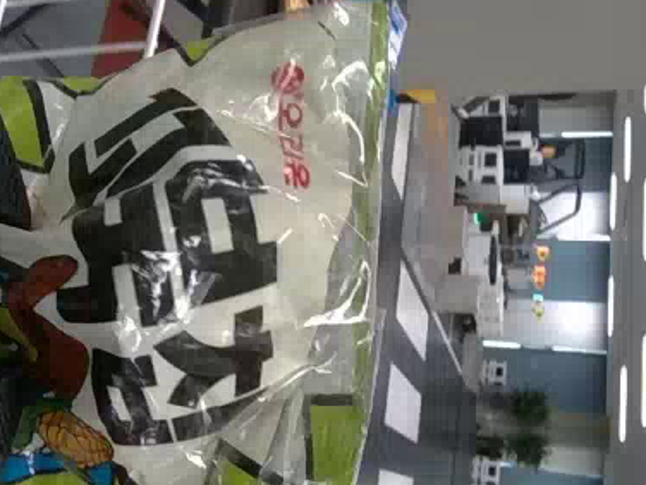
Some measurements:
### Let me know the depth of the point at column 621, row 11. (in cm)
The camera is 183.8 centimeters from the point at column 621, row 11.

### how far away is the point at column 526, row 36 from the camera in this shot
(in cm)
197.1 centimeters.

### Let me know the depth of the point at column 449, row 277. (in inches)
The point at column 449, row 277 sits about 283.7 inches away.

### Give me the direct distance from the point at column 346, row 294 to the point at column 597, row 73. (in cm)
205.1 centimeters or so.

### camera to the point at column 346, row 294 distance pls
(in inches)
It's about 7.0 inches away.

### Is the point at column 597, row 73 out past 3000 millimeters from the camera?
nope

